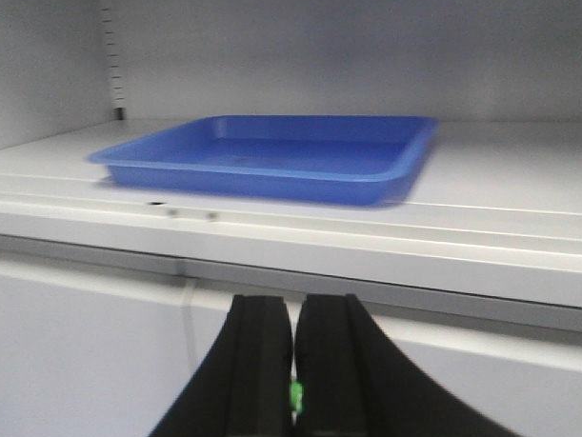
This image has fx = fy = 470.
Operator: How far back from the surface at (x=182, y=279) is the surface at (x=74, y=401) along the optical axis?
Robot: Roughly 10.4 cm.
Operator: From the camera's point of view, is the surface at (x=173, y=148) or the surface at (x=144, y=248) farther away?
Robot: The surface at (x=173, y=148).
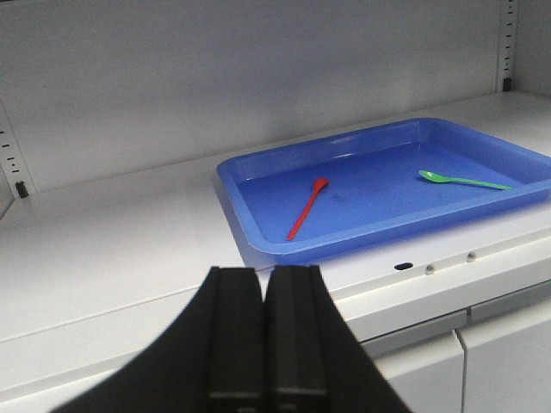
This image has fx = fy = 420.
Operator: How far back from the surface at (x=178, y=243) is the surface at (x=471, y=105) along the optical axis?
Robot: Roughly 31.3 cm.
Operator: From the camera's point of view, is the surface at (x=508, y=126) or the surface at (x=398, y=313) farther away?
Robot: The surface at (x=508, y=126).
